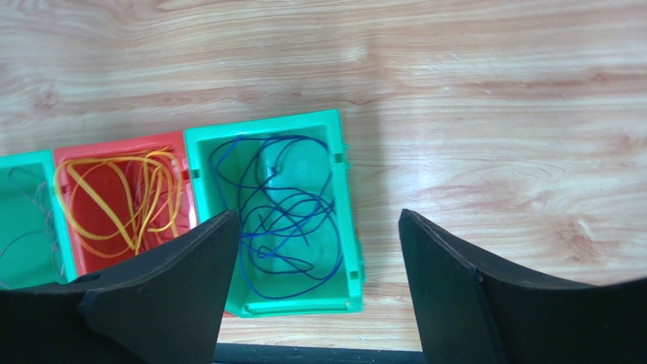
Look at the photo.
Is the red bin @ (114, 145) nearer to the camera than the spot at (376, 48), or the other way round? -> The red bin @ (114, 145).
Is the spot at (17, 77) nearer to the camera than the spot at (484, 210), or the other way round? -> The spot at (484, 210).
What's the depth to the spot at (402, 301) in millimeters? Write numbers in words. -> Three hundred twenty-two millimetres.
camera to the spot at (370, 199) distance pls
Measure in millimeters. Write numbers in words. -> Three hundred fifteen millimetres.
is the camera less than 200 millimetres away from the spot at (55, 102)
Return a boolean. -> False
For this image, determine the depth of the spot at (211, 79). Measure in millimeters. Write numbers in words. -> Three hundred twenty-four millimetres.
